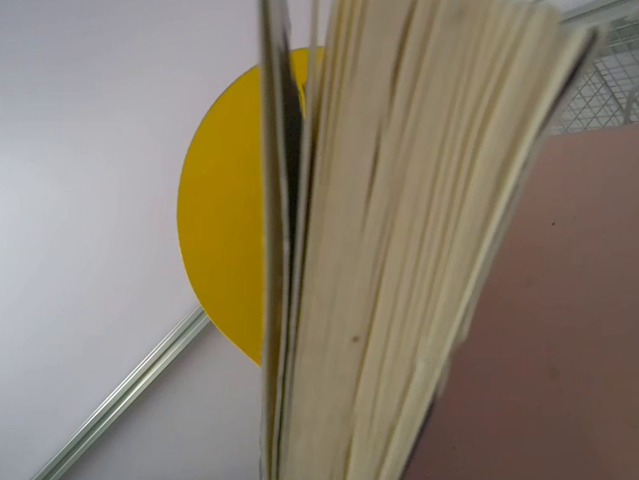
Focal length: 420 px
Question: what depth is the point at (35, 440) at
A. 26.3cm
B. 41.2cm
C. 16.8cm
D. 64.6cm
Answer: D.

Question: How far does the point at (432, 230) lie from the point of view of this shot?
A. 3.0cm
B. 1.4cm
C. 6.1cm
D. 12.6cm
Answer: C.

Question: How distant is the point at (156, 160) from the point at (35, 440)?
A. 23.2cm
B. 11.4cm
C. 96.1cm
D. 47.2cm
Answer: D.

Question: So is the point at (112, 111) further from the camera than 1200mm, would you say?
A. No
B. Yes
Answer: A.

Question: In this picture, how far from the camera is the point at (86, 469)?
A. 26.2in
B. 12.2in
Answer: A.

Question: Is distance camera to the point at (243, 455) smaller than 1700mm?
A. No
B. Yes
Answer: B.

